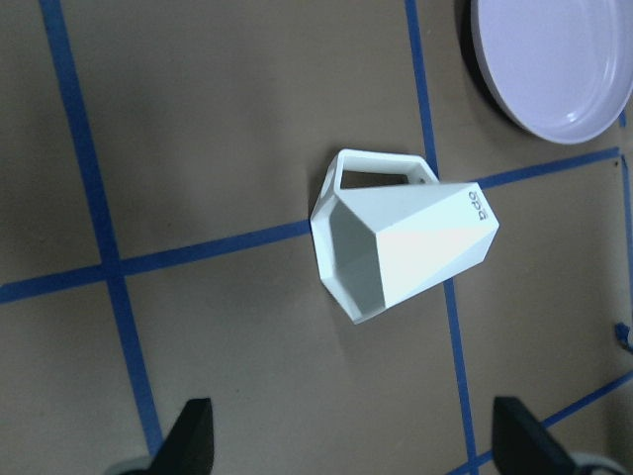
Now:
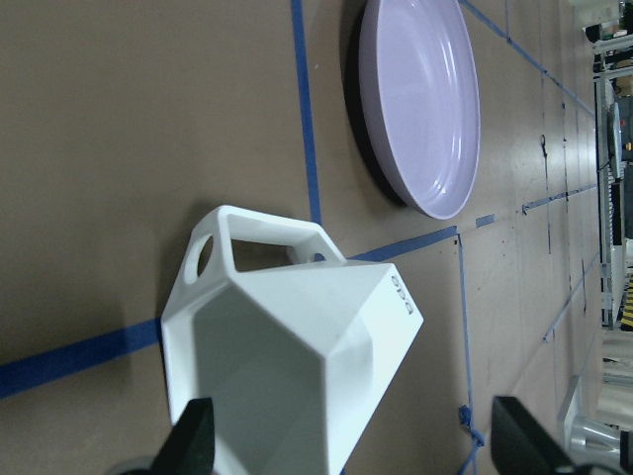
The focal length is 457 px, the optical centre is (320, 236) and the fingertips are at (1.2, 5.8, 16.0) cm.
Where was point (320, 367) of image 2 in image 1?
[375, 240]
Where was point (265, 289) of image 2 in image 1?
[354, 199]
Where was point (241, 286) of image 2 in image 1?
[340, 197]
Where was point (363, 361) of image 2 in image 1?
[414, 242]
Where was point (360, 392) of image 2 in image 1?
[411, 260]
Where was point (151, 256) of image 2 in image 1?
[303, 183]
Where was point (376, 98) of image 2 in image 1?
[481, 48]
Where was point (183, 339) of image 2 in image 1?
[323, 231]
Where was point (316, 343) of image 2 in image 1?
[372, 227]
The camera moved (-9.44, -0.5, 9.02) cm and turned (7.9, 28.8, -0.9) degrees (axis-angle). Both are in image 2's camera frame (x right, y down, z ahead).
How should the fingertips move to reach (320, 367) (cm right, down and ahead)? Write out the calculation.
Same point in image 1: (375, 240)
Lens distortion: small
Without the rotation = (375, 240) rotated by (-7.9, -28.8, 0.9) degrees = (134, 306)
Shift in x = 134 − 320 = -186 px
Pixels from centre = 134 − 320 = -186 px
Depth = (focal length × move right − pixels from centre × move ahead) / shift = (457 × (-9.44) − (-186) × 9.02) / (-186) = (-4314.08 − (-1677.72)) / (-186) = -2636.36 / (-186) = 14.2 cm
Right of the camera = (x − centre x) × depth / focal length = (320 − 320) × 14.2 / 457 = 0.0 cm
Down from the camera = (y − centre y) × depth / focal length = (367 − 236) × 14.2 / 457 = 4.1 cm
From the fingertips = (right, down, depth) − fingertips = (0.0, 4.1, 14.2) − (1.2, 5.8, 16.0) = (-1.2, -1.7, -1.8) cm
Between the fingers? no
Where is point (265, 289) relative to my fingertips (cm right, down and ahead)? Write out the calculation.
Same point in image 1: (354, 199)
Lens distortion: small
Without the rotation = (354, 199) rotated by (-7.9, -28.8, 0.9) degrees = (111, 262)
Shift in x = 111 − 265 = -154 px
Pixels from centre = 111 − 320 = -209 px
Depth = (focal length × move right − pixels from centre × move ahead) / shift = (457 × (-9.44) − (-209) × 9.02) / (-154) = (-4314.08 − (-1885.18)) / (-154) = -2428.9 / (-154) = 15.8 cm
Right of the camera = (x − centre x) × depth / focal length = (265 − 320) × 15.8 / 457 = -1.9 cm
Down from the camera = (y − centre y) × depth / focal length = (289 − 236) × 15.8 / 457 = 1.8 cm
From the fingertips = (right, down, depth) − fingertips = (-1.9, 1.8, 15.8) − (1.2, 5.8, 16.0) = (-3.1, -4.0, -0.2) cm
Between the fingers? no
